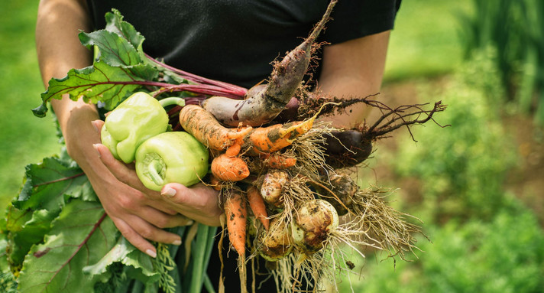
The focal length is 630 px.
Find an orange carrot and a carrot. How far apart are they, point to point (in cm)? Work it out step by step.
Orange carrot: at (274, 136), depth ≈ 74.1 cm
Carrot: at (239, 134), depth ≈ 74.1 cm
Gap across the image ≈ 4.1 cm
Depth gap = 74.1 − 74.1 = 0.0 cm
Total distance = √(gap across the image² + depth gap²) = √(4.1² + 0.0²) = 4.1 cm
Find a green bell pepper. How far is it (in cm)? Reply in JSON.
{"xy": [134, 124], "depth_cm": 73.2}
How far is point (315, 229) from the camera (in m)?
0.730
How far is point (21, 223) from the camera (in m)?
0.904
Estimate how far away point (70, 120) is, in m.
0.822
